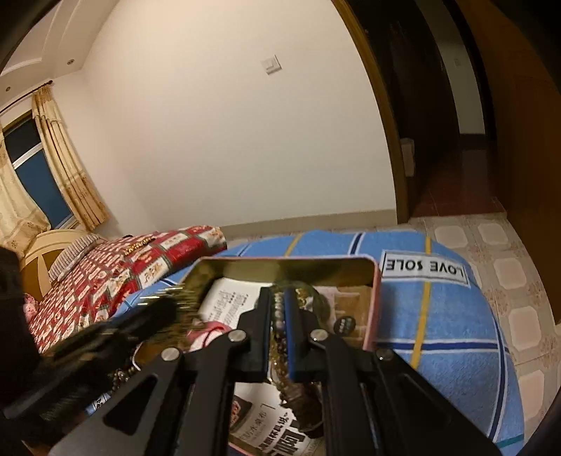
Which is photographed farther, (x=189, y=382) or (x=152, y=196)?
(x=152, y=196)

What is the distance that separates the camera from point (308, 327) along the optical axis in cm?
8.6

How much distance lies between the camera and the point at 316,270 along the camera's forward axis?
17.8cm

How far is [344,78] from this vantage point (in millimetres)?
752

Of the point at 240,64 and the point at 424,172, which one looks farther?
the point at 424,172

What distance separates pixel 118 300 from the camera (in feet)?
1.205

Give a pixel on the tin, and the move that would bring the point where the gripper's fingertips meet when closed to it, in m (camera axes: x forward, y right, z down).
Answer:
(375, 298), offset (-0.012, 0.061, -0.001)

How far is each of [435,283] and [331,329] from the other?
0.317 ft

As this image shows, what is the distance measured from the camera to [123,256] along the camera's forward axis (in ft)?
1.929

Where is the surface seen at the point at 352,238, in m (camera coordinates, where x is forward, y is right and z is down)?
(0.225, 0.086, -0.002)

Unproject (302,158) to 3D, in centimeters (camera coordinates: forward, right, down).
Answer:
(111.6, 15.9, -44.9)

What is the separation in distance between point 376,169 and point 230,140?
0.860 m

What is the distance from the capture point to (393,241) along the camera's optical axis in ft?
0.641

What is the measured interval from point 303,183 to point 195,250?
0.888 metres

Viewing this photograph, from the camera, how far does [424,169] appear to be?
153.8 centimetres

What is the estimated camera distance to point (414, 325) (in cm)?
12.4

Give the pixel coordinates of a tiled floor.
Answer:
(508, 274)

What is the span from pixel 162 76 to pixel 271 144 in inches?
37.89

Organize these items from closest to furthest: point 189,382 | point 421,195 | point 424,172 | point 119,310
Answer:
point 189,382, point 119,310, point 421,195, point 424,172
